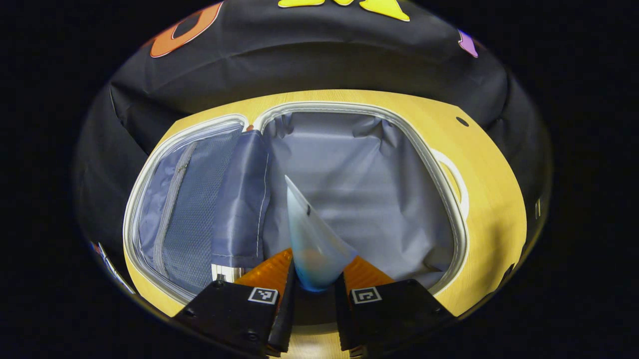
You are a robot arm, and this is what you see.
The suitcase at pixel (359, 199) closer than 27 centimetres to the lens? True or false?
True.
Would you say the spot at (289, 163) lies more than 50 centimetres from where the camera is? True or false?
False.
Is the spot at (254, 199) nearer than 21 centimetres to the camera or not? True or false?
True.
